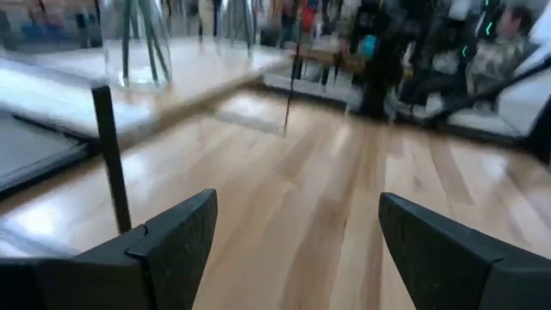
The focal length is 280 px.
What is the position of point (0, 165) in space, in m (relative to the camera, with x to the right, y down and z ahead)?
(-0.355, 0.011, 0.354)

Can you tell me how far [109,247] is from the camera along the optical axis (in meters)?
0.06

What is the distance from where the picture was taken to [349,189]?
1.351ft

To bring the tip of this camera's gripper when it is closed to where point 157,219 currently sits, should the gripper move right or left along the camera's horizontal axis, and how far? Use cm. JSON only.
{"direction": "left", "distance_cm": 4.4}

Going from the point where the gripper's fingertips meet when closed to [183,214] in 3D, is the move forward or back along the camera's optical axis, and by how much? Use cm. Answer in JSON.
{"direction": "back", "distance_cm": 2.8}

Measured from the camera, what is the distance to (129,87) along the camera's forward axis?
0.25m

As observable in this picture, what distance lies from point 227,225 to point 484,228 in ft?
1.08

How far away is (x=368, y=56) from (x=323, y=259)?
51.7 cm

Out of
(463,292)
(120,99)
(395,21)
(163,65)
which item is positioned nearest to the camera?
(463,292)

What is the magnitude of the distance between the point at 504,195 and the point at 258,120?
45.9 cm

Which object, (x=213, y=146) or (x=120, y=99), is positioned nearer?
(x=120, y=99)

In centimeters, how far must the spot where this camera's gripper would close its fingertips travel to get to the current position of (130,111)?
15.9

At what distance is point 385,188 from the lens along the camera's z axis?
42.5 centimetres

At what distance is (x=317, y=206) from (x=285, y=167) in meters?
0.10

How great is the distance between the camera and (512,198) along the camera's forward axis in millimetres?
435

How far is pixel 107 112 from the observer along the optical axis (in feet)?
0.52

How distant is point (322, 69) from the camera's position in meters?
1.74

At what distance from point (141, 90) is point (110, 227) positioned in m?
0.15

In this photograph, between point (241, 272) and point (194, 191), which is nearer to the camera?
point (241, 272)

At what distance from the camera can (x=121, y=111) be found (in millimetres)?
200

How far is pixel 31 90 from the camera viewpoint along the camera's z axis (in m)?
0.21

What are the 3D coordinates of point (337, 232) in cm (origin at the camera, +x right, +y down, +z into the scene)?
(7.1, 8.9, 32.7)

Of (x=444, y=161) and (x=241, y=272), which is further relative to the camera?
(x=444, y=161)

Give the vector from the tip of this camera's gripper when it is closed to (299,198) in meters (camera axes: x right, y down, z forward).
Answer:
(0.019, 0.037, 0.268)

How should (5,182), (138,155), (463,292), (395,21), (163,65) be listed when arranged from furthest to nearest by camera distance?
1. (395,21)
2. (138,155)
3. (5,182)
4. (163,65)
5. (463,292)

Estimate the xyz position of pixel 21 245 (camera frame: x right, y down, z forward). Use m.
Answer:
(-0.245, 0.085, 0.264)
